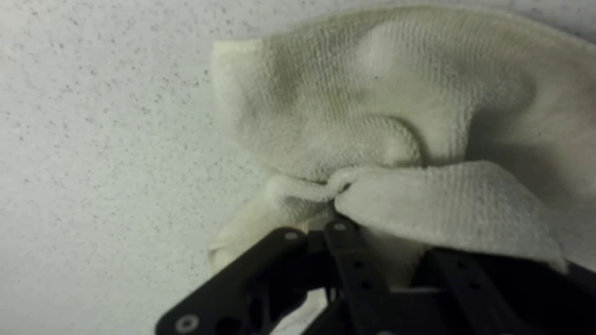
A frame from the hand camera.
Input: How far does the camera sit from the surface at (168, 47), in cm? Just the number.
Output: 15.7
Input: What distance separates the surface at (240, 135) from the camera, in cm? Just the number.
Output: 16.0
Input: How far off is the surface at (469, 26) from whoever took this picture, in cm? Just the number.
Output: 12.0
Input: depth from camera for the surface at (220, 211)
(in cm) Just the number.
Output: 20.7
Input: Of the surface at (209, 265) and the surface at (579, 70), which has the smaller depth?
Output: surface at (579, 70)
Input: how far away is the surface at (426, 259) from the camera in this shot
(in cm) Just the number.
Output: 10.7
